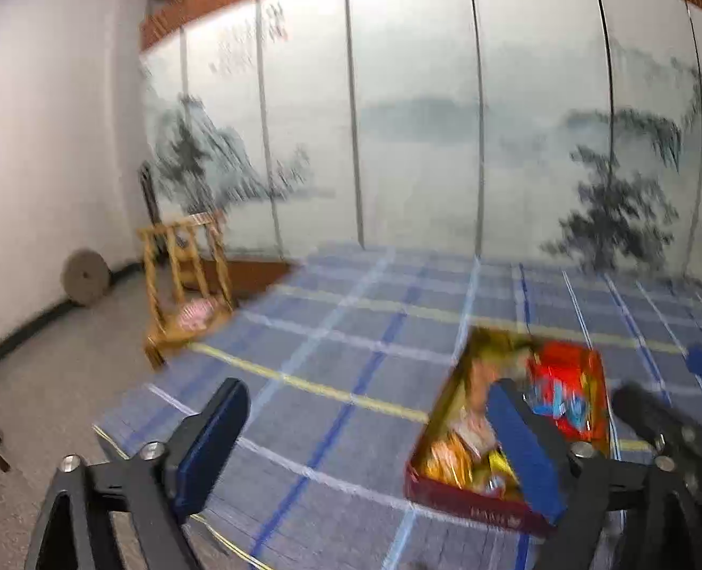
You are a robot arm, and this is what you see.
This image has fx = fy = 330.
Operator: Please tell me the depth of point column 112, row 354 as seen from the camera. [millimetres]
Robot: 1560
Operator: Using depth, how far is point column 128, row 96 from point column 408, row 308 in millimetres?
Robot: 3194
Operator: Is it point column 360, row 171 or point column 128, row 96 that's closer to the camera?
Robot: point column 360, row 171
Operator: checking depth order, point column 408, row 308 or point column 585, row 71 nearer the camera?
Robot: point column 408, row 308
Operator: Give me the range from the camera to point column 322, row 37. [millimetres]
Robot: 1085
